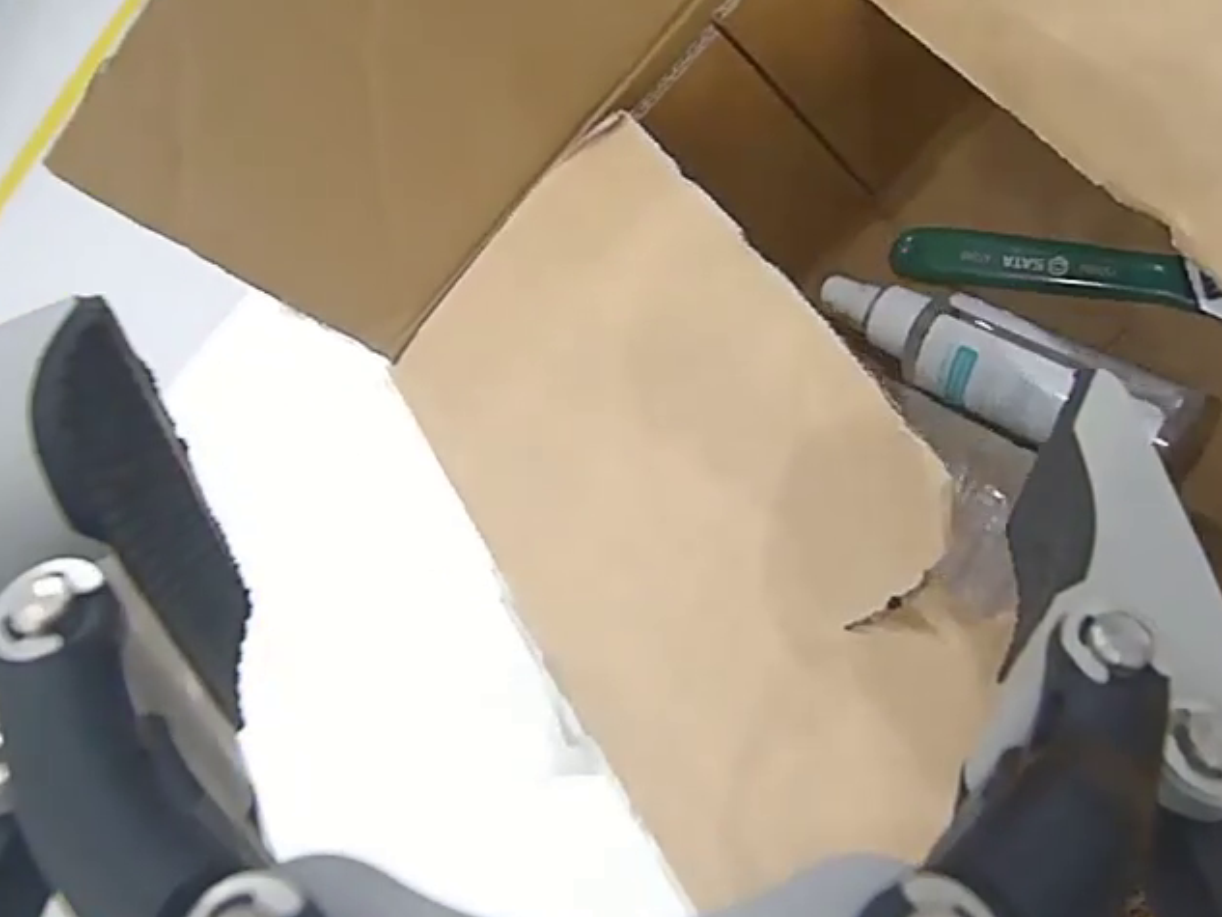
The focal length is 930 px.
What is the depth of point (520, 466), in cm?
27.9
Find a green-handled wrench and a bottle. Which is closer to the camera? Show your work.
Green-handled wrench: at (931, 255), depth ≈ 35.3 cm
Bottle: at (973, 354), depth ≈ 31.7 cm
Comparison: 31.7 < 35.3
Answer: bottle
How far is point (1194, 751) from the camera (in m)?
0.081
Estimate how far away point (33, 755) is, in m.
0.071
